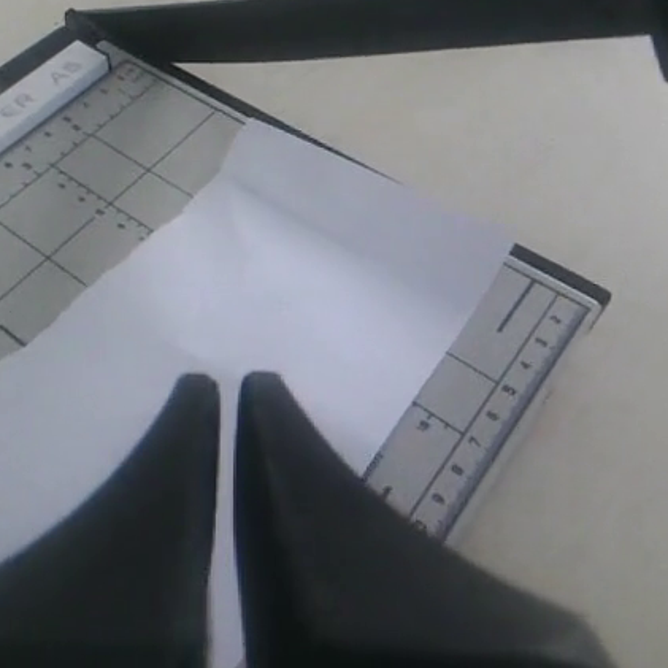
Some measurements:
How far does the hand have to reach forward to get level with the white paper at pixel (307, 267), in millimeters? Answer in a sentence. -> The forward offset of the white paper at pixel (307, 267) from the gripper's fingertips along the approach axis is 130 mm.
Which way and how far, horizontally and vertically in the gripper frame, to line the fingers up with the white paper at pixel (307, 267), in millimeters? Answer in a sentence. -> The alignment correction needed for the white paper at pixel (307, 267) in the end effector's frame is 29 mm right and 23 mm down.
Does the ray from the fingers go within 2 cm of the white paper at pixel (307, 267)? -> No.
